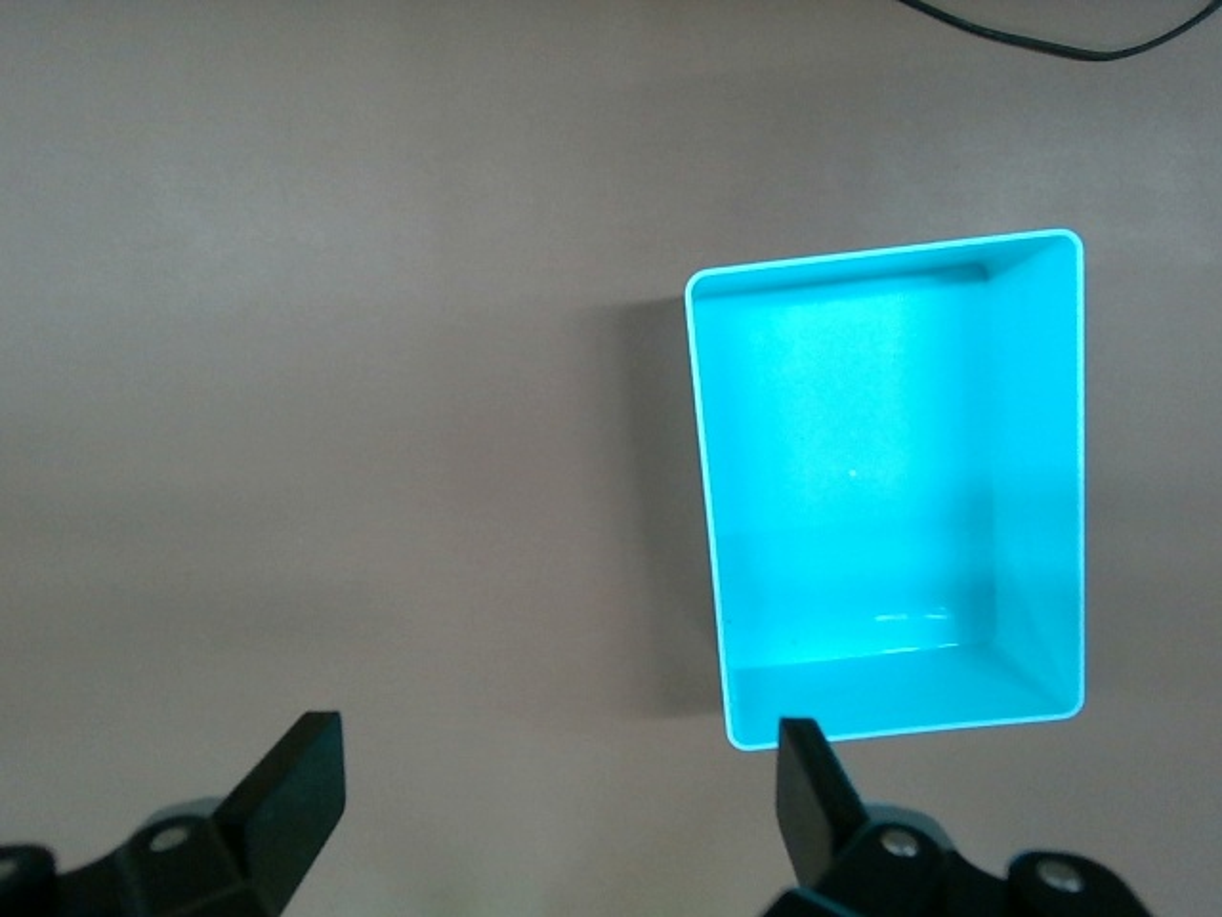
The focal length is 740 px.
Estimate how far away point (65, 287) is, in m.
0.551
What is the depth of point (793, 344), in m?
0.548
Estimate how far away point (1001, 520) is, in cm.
55.5
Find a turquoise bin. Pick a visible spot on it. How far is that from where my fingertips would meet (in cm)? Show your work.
Where the fingertips would meet: at (567, 730), depth ≈ 16.4 cm
Turquoise bin: at (888, 392), depth ≈ 55.2 cm
Forward = object depth - fingertip depth = 55.2 - 16.4 = 38.8 cm
Right of the fingertips ≈ 21.5 cm
Down from the fingertips ≈ -11.1 cm
Total distance = √(forward² + right² + down²) = √(38.8² + 21.5² + (-11.1)²) = 45.7 cm
